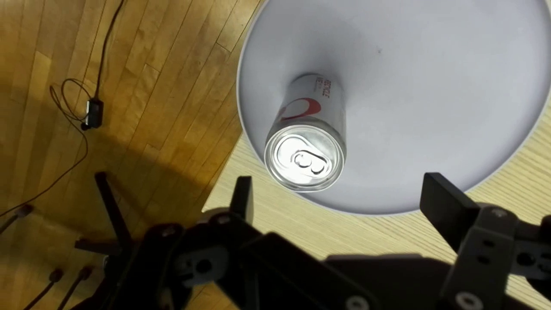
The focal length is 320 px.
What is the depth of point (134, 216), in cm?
158.5
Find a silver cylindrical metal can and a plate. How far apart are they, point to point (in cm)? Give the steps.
Silver cylindrical metal can: pixel (304, 150), depth ~ 21.0 cm
Plate: pixel (439, 63), depth ~ 26.6 cm
Offset across the image ~ 13.9 cm
Depth offset = 26.6 - 21.0 = 5.6 cm
Distance = sqrt(offset across the image**2 + depth offset**2) = sqrt(13.9**2 + 5.6**2) = 15.0 cm
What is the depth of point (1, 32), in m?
1.21
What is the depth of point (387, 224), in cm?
36.1
